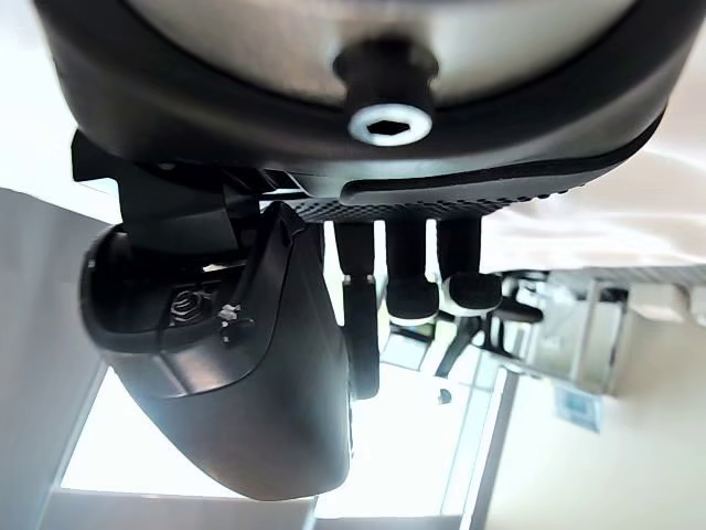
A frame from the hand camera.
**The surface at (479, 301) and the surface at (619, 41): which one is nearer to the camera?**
the surface at (619, 41)

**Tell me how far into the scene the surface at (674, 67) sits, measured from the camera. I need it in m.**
0.042m

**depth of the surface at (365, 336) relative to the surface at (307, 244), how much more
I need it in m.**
0.058m

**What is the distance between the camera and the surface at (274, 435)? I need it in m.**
0.069m

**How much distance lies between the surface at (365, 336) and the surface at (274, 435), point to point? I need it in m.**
0.066m

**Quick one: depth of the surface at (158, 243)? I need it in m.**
0.057m

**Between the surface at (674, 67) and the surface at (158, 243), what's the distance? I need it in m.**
0.080m

